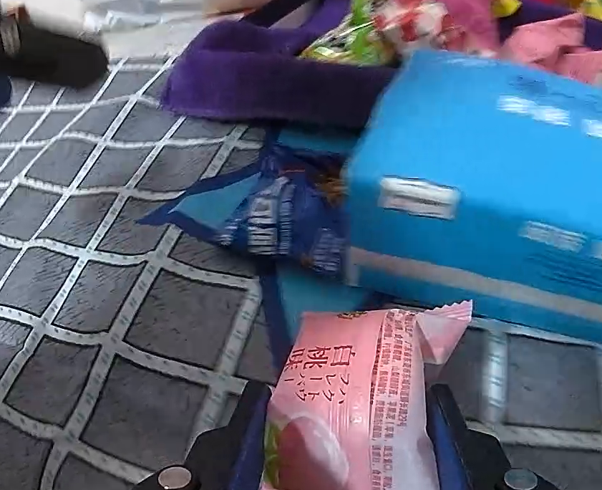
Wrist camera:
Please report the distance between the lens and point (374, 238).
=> 12.7 centimetres
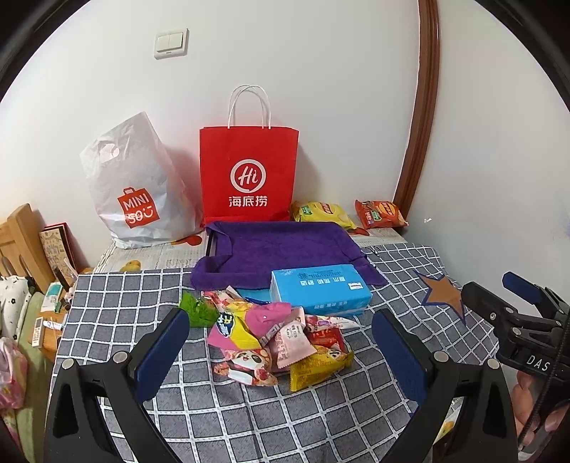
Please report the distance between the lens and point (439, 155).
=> 54.0 centimetres
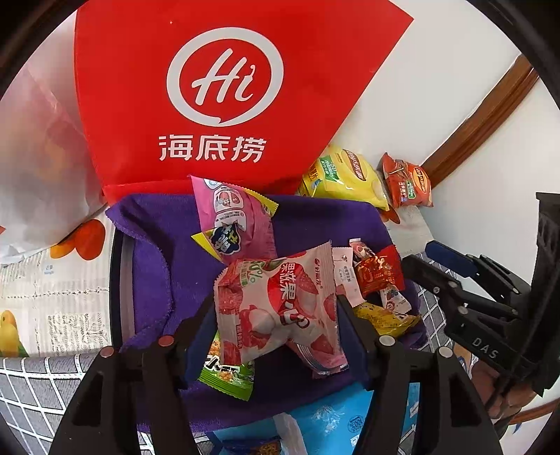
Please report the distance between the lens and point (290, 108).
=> 15.0 centimetres
